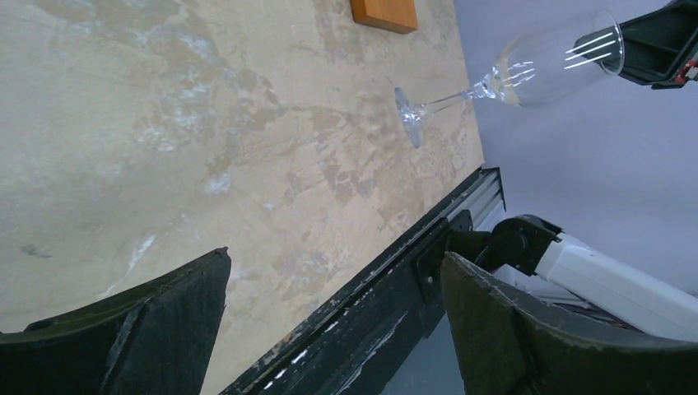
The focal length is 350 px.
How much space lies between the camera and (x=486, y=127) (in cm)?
73.8

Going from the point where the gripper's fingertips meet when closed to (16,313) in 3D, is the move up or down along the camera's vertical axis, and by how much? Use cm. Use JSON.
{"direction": "down", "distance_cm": 3.2}

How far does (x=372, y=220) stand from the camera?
0.408 metres

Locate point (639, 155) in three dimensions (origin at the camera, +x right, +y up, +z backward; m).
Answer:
(0.489, 0.078, -0.599)

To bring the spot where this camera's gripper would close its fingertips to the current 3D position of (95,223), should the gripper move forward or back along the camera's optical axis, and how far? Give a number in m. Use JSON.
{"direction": "forward", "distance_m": 0.054}

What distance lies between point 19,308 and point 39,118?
0.098m

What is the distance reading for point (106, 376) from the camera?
7.2cm

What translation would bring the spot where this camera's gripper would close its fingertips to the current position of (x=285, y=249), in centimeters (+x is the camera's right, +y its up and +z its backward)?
(-5.2, -1.8, -15.9)

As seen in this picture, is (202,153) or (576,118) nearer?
(202,153)

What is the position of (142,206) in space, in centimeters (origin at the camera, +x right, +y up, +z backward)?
(-13.4, -0.4, -22.3)

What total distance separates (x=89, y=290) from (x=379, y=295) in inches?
11.23

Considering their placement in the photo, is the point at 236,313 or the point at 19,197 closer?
the point at 19,197

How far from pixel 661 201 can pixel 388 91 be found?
0.529 meters

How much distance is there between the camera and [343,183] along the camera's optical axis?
372mm

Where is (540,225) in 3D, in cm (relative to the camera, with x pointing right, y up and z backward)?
(23.7, -3.1, -44.9)

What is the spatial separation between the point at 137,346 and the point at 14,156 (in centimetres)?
16.5

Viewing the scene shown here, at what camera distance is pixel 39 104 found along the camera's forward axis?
0.612ft

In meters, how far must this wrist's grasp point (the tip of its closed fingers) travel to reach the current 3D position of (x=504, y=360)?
0.078

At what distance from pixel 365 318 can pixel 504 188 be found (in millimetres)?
508

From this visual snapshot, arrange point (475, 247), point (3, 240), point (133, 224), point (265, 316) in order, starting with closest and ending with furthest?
point (3, 240) < point (133, 224) < point (265, 316) < point (475, 247)

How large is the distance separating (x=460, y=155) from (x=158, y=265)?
51.2cm

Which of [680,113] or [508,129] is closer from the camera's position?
[680,113]

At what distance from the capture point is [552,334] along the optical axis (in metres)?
0.068

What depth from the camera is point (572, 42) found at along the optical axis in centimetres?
32.9

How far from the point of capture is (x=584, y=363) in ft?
0.190

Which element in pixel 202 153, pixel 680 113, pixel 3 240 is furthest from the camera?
pixel 680 113

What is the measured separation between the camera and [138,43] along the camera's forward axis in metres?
0.226
